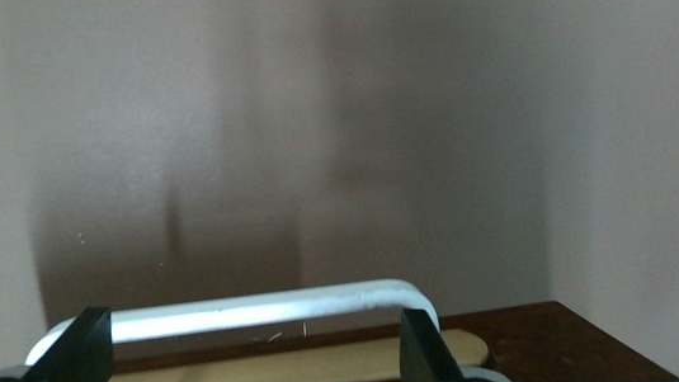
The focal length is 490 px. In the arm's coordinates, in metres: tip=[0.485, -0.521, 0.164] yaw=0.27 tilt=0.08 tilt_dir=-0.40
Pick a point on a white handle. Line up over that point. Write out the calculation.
White handle: at (221, 314)
Spot straight below the gripper: (256, 191)
Gap right in the picture ≈ -0.014 m
Gap up in the picture ≈ -0.015 m
Picture right, in the arm's axes = (cos(yaw), sin(yaw)) = (cos(0.27), sin(0.27)) = (0.964, 0.267)
Picture up, in the arm's axes = (-sin(yaw), cos(yaw)) = (-0.267, 0.964)
Move = gap right × picture right + gap up × picture up = -0.014 × (0.964, 0.267) + (-0.015) × (-0.267, 0.964) = (-0.009, -0.018) m
New position = tip + move = (0.485, -0.521) + (-0.009, -0.018) = (0.476, -0.539) m
Distance to move = √((-0.009)² + (-0.018)²) = 0.02012 m
Lined up already (within 0.02 m)? 0.02012 ≥ 0.02, so no
